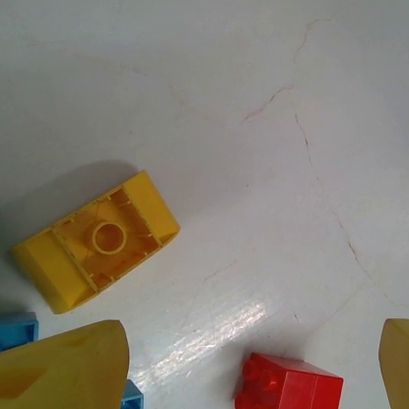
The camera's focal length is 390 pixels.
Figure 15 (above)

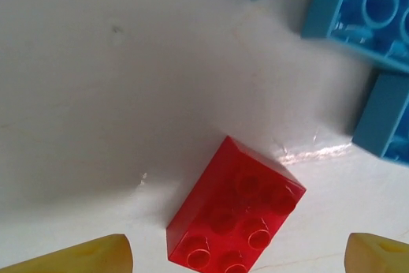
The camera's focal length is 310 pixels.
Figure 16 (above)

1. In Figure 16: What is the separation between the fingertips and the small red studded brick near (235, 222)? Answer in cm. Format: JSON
{"value_cm": 1.8}
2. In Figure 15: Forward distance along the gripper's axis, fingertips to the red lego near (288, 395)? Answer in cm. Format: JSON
{"value_cm": 5.3}
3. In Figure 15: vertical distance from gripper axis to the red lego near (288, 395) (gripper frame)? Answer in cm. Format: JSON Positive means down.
{"down_cm": 9.0}
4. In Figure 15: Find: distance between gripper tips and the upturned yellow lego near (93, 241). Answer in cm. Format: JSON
{"value_cm": 8.5}
